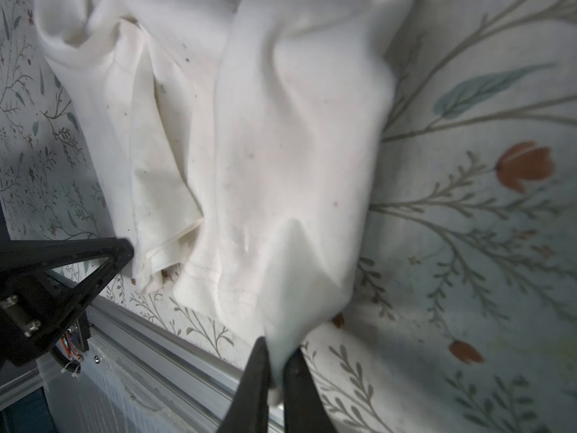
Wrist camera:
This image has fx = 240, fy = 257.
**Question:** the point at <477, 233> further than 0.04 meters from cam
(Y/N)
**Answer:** Y

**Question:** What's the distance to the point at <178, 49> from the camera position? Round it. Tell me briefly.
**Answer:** That's 0.10 meters.

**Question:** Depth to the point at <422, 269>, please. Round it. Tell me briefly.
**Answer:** Close to 0.09 meters.

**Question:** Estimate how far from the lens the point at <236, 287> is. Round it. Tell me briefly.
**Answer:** 0.11 meters from the camera.

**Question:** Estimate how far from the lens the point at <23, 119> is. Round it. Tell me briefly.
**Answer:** The depth is 0.28 meters.

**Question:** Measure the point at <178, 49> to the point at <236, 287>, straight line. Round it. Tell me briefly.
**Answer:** Somewhere around 0.10 meters.

